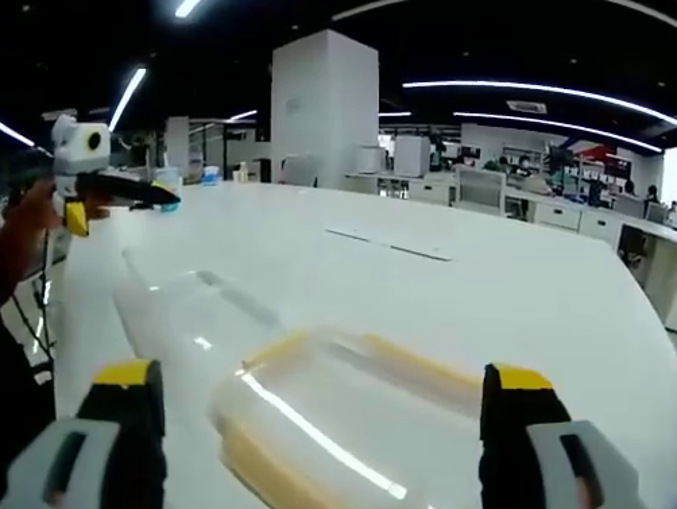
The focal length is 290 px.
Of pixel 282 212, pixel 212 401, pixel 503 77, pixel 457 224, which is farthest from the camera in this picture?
pixel 503 77

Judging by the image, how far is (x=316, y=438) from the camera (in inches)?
6.31

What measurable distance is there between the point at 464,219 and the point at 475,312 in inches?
23.94

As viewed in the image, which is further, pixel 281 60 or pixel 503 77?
pixel 503 77

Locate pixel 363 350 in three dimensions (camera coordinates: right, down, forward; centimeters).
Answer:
(2.4, 8.8, 25.1)

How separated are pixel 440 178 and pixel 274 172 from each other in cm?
215.4

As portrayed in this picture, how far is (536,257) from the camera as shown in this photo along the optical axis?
0.509 meters

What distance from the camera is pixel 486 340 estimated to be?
26.3 centimetres

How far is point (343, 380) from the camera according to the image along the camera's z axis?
8.55 inches

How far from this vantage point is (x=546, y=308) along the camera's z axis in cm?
31.3

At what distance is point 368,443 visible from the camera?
157 millimetres

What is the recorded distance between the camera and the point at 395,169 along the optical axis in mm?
2622

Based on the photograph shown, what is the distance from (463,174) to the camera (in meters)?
2.140

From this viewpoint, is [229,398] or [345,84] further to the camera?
[345,84]

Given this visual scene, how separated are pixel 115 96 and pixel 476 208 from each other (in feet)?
20.622

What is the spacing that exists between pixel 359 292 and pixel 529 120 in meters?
6.958

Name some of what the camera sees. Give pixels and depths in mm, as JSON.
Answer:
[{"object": "storage box", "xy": [345, 435], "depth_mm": 163}, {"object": "faint sheet", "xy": [177, 301], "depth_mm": 319}, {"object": "white table", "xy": [521, 281], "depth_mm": 399}]

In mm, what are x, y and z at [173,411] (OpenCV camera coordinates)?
(-121, 120, 163)
